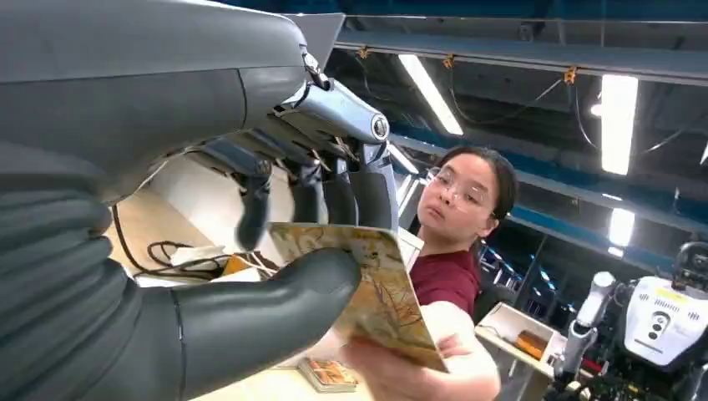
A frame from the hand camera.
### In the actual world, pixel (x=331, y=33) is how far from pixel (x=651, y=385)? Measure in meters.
Approximately 2.089m.

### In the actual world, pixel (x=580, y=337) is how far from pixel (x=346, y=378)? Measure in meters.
Approximately 1.879m.

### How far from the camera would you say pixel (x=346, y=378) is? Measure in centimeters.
About 52.8cm.

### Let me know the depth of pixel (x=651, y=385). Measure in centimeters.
Roughly 164.4cm from the viewpoint.

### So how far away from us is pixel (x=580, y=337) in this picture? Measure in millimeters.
It's about 1893mm away.

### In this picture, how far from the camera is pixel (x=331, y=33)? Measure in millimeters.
537mm.

